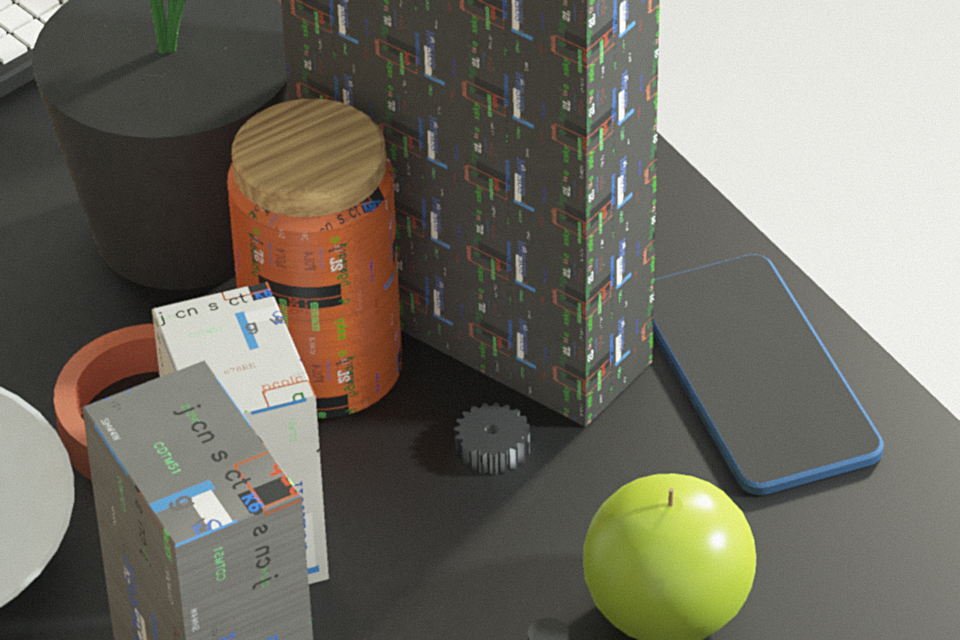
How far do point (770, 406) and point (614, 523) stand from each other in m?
0.167

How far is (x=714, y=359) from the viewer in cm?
175.4

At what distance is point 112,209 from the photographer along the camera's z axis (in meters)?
1.770

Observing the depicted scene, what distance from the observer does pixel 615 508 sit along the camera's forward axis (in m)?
1.600

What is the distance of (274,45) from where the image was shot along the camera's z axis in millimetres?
1762

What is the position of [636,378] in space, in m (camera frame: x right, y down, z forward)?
(0.079, 0.030, 1.757)

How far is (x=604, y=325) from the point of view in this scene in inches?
66.93

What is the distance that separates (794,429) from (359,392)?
0.713ft

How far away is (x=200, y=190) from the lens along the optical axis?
1.749 metres

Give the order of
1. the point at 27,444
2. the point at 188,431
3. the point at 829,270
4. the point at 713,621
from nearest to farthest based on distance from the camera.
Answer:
the point at 188,431, the point at 713,621, the point at 27,444, the point at 829,270

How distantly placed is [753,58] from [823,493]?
1505mm

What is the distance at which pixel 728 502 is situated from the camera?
1.607m

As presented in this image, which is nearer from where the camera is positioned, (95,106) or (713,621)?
(713,621)

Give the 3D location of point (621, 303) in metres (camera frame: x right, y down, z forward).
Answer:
(0.070, -0.008, 1.705)

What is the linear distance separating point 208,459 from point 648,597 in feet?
0.745

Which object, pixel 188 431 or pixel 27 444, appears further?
pixel 27 444

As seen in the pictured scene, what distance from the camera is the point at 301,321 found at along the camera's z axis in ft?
5.534

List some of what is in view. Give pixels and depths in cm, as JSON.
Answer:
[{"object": "jar", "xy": [322, 243], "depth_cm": 165.1}, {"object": "gear", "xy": [492, 439], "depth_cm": 170.8}]
